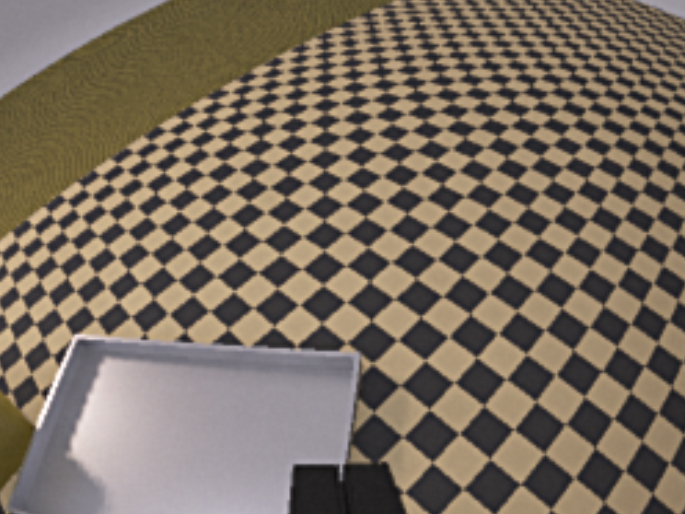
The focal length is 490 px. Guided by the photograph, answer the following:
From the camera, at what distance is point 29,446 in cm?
29.2

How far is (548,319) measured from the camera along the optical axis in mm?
345

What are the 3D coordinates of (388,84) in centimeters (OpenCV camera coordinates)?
(6.1, -21.7, 59.4)

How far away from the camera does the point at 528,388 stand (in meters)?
0.311

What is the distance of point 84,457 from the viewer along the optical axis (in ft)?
0.988

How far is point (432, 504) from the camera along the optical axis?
266 mm

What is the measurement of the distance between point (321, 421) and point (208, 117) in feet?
1.429

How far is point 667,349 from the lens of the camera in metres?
0.315

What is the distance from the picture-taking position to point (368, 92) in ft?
1.918

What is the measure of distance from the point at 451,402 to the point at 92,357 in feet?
0.931

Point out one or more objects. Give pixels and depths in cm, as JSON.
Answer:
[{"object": "tray", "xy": [186, 449], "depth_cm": 30.2}]

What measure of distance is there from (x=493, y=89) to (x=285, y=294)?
0.375 meters

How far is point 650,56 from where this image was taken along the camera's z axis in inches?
24.46

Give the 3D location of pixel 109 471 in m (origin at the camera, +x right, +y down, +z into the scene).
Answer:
(-0.162, 0.149, 0.293)
